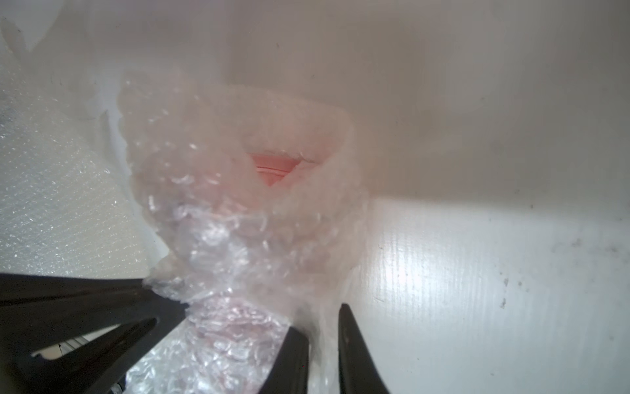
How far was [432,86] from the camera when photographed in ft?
0.37

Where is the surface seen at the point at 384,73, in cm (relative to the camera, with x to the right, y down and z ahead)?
(3.7, -6.2, 12.1)

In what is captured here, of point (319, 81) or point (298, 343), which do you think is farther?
point (319, 81)

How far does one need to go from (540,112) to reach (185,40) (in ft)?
0.75

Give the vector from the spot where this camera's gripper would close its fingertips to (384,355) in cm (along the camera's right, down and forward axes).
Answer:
(4.8, 5.8, 6.4)

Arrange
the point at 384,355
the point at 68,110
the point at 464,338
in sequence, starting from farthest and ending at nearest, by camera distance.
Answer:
the point at 68,110 > the point at 384,355 > the point at 464,338

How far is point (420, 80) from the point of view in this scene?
115mm

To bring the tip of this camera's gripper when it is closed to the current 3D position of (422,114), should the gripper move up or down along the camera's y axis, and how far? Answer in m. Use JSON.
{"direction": "up", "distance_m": 0.090}

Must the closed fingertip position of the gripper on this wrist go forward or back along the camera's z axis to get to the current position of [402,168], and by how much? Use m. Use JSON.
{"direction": "forward", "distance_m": 0.033}

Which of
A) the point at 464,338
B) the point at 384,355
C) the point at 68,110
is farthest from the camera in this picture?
the point at 68,110

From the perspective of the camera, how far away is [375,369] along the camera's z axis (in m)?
0.06

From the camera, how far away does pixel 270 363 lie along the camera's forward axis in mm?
121

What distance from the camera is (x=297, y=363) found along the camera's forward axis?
6.6 cm

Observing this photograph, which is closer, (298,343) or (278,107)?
(298,343)

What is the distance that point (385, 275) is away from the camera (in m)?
0.15

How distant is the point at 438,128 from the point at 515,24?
4.8 cm

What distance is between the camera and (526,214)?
110 millimetres

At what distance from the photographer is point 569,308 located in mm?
110

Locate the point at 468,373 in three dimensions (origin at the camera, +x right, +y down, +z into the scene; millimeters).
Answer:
(94, 104, 138)

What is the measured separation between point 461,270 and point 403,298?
0.130 ft

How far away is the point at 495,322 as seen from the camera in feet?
0.41

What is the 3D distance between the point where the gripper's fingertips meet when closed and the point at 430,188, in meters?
0.09

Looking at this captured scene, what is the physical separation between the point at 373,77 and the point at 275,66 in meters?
0.07

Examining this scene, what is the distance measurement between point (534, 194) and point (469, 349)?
0.09m

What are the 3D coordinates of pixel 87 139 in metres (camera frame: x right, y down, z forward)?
(-0.265, -0.059, 0.254)

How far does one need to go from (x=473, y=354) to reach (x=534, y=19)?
6.54 inches
